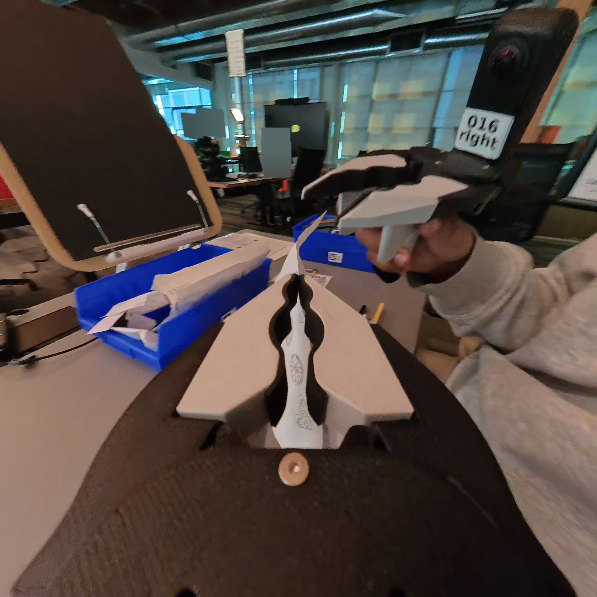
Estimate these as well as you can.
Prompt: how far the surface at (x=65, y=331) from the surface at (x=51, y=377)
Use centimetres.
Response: 13.1 cm.

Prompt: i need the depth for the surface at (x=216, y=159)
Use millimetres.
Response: 2516 mm.

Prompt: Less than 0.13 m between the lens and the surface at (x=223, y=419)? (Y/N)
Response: Y.

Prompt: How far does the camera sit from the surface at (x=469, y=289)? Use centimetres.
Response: 28.7 cm.

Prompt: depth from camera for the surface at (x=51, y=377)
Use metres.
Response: 0.385 m.

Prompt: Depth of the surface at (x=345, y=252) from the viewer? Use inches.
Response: 29.0 in.

